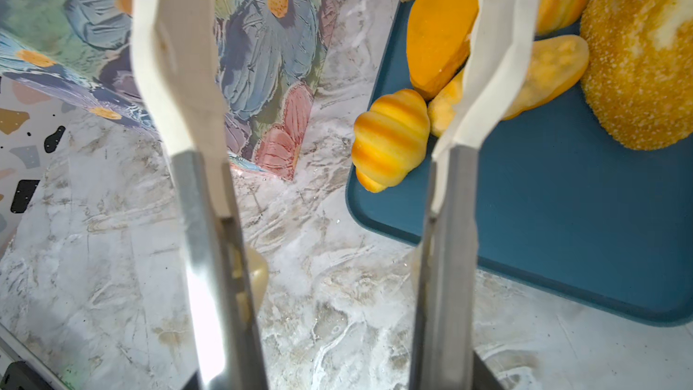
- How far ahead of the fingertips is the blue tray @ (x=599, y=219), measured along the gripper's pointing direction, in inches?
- 5.2 in
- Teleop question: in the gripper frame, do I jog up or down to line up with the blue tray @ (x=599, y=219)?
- down
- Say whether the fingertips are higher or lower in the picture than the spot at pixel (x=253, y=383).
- higher
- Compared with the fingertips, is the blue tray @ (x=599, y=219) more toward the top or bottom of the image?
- top
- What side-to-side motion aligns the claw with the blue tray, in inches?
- 8.0 in right
